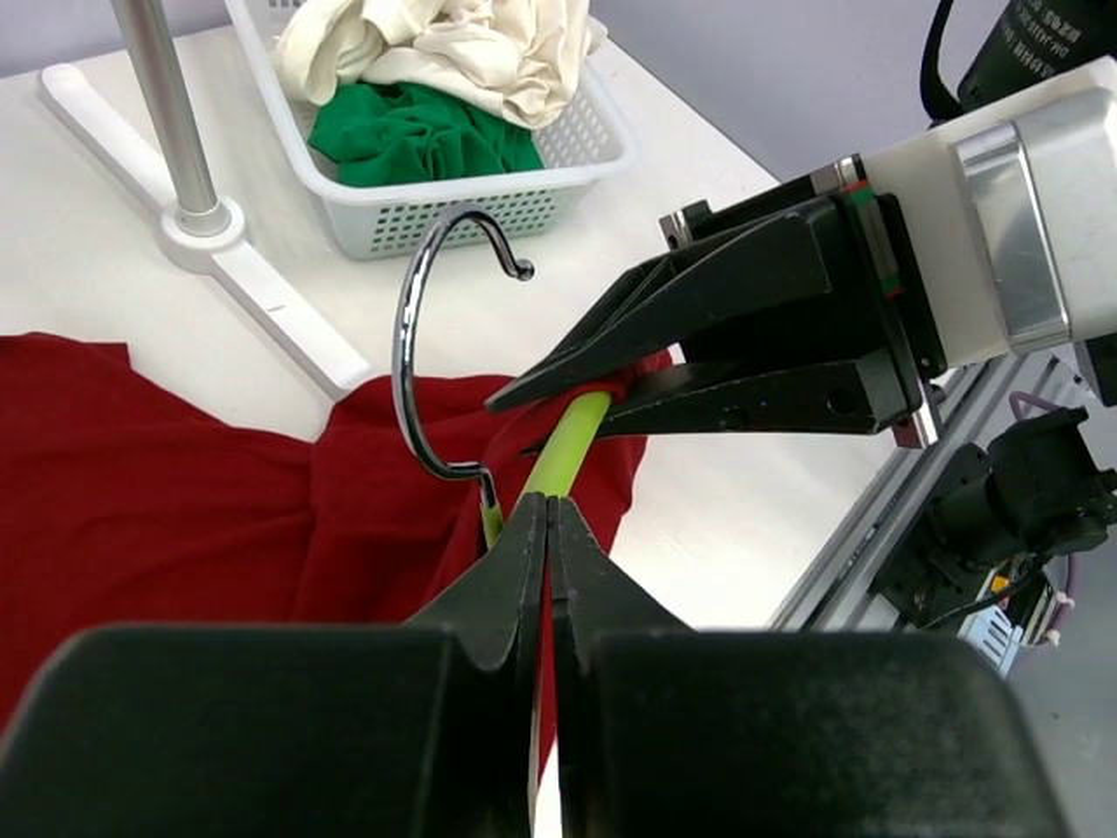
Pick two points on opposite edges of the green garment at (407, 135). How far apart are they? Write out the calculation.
True size ≈ 17.3 cm
Opposite edges: (311, 135), (529, 135)
Apparent size = 529 − 311 = 218 px
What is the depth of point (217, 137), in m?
0.558
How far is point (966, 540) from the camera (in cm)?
52.3
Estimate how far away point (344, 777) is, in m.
0.030
